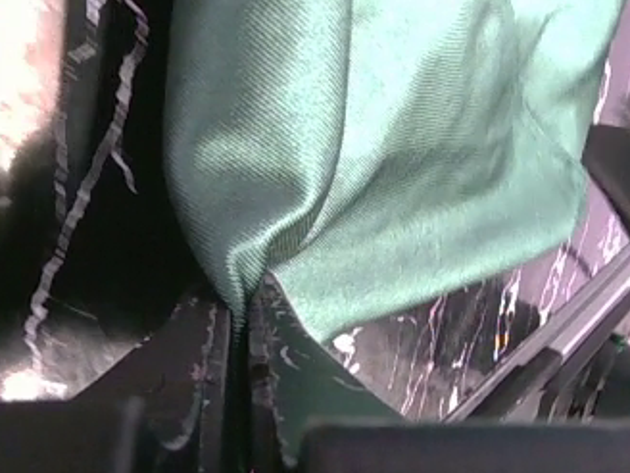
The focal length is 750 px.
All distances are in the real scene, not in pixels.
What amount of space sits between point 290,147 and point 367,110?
0.052m

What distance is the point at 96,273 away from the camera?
0.132m

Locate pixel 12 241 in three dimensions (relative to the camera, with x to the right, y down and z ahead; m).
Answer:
(-0.048, 0.001, 0.115)

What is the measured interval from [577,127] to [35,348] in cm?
26.1

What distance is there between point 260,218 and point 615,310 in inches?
18.61

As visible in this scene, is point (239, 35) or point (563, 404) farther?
point (563, 404)

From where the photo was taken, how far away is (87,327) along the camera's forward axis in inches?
5.31

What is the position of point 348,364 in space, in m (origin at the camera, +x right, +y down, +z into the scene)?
(0.004, 0.016, 0.096)

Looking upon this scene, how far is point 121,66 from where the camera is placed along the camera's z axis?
120 mm

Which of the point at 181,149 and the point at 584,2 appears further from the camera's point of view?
the point at 584,2

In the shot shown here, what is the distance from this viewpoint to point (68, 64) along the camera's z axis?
111 mm

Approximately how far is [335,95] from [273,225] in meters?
0.027

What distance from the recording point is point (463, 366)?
1.067ft

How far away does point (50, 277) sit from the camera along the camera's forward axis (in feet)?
0.405

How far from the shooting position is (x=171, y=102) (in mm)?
125

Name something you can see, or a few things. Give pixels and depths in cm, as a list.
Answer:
- napkin (406, 8): 18.1 cm

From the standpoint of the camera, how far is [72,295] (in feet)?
0.423

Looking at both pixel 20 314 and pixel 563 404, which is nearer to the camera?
pixel 20 314
